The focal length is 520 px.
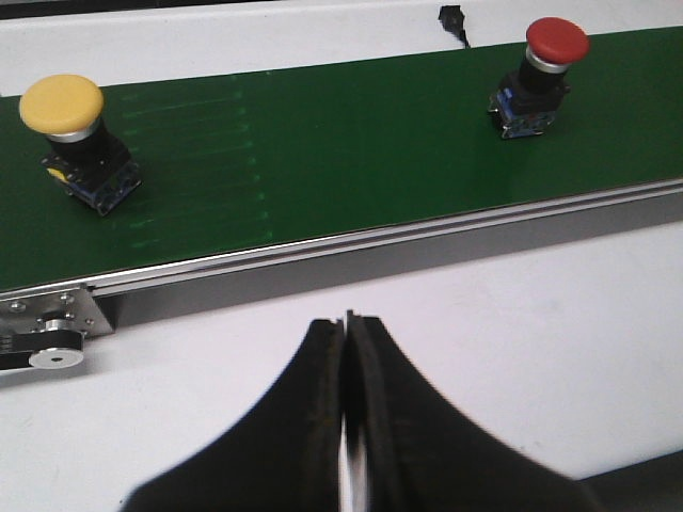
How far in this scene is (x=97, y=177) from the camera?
0.29 metres

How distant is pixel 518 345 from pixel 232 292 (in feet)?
0.66

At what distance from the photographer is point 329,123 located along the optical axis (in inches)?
14.37

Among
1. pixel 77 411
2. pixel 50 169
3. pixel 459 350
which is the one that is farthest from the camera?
pixel 459 350

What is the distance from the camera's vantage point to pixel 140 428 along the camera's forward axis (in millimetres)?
314

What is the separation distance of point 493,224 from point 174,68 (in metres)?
0.32

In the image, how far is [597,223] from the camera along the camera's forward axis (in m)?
0.42

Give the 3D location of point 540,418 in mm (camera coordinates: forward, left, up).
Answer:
(336, -126, -119)

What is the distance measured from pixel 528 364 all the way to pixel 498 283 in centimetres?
6.2

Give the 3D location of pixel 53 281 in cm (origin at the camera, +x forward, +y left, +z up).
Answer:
(28.7, 15.7, -2.6)

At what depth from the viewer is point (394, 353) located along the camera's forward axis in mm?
100

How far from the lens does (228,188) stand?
329 millimetres

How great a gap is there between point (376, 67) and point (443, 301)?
0.596ft

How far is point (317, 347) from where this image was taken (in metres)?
0.10

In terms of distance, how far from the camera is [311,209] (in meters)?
0.33

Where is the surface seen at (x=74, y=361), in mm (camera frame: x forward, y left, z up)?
(306, 156, -75)

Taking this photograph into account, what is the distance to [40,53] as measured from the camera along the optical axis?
473 mm

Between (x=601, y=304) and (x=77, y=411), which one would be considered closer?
(x=77, y=411)

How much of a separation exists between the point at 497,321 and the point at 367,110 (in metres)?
0.18

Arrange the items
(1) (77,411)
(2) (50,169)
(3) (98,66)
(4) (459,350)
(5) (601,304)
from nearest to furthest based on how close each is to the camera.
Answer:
(2) (50,169) < (1) (77,411) < (4) (459,350) < (5) (601,304) < (3) (98,66)

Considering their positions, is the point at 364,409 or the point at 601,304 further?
the point at 601,304

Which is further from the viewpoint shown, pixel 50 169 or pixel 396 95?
pixel 396 95

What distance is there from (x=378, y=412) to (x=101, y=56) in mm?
495
